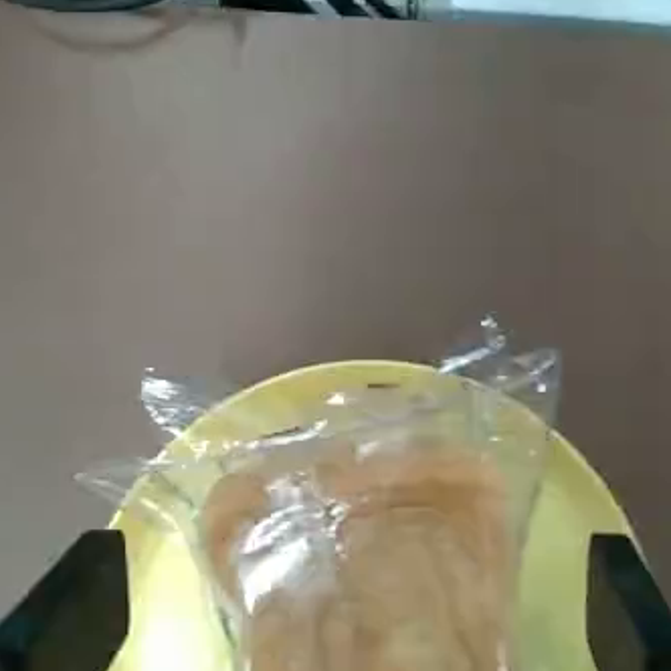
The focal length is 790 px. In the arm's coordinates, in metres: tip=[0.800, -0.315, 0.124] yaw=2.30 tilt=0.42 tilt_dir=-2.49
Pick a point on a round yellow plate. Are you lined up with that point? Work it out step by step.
Round yellow plate: pixel (166, 643)
Where the gripper would land: (368, 539)
Offset right in the picture ≈ -0.069 m
Offset up in the picture ≈ -0.035 m
Picture right, in the arm's axes = (cos(yaw), sin(yaw)) = (cos(2.30), sin(2.30)) = (-0.666, 0.746)
Picture up, in the arm's axes = (-sin(yaw), cos(yaw)) = (-0.746, -0.666)
Move = offset right × picture right + offset up × picture up = -0.069 × (-0.666, 0.746) + (-0.035) × (-0.746, -0.666) = (0.072, -0.028) m
Target = tip + move = (0.800, -0.315) + (0.072, -0.028) = (0.872, -0.343) m
Distance to move = √(0.072² + (-0.028)²) = 0.077 m
Lined up (within 0.02 m)? 0.077 ≥ 0.02, so no
